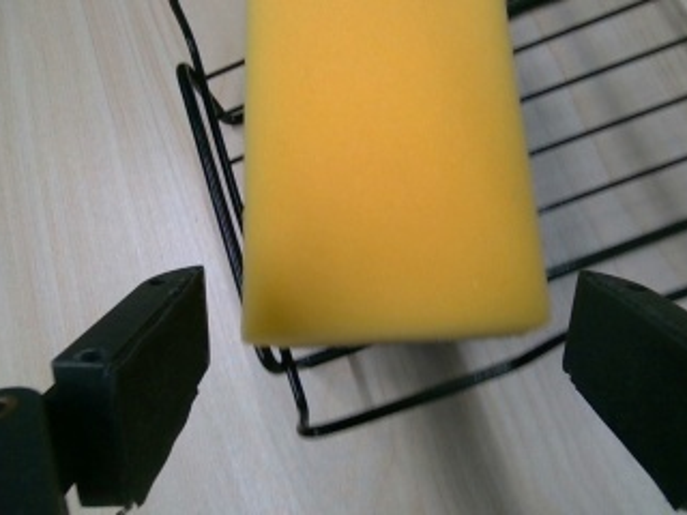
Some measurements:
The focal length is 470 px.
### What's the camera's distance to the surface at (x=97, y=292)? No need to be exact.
around 192 millimeters

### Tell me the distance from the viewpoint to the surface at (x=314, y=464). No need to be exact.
around 167 millimeters

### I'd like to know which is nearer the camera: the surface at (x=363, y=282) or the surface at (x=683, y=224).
the surface at (x=363, y=282)

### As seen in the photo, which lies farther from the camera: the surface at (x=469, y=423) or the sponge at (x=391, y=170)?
the surface at (x=469, y=423)

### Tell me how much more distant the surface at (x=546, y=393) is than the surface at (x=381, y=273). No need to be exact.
around 52 millimeters

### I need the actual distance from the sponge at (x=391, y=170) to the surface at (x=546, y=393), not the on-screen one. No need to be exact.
around 102 millimeters

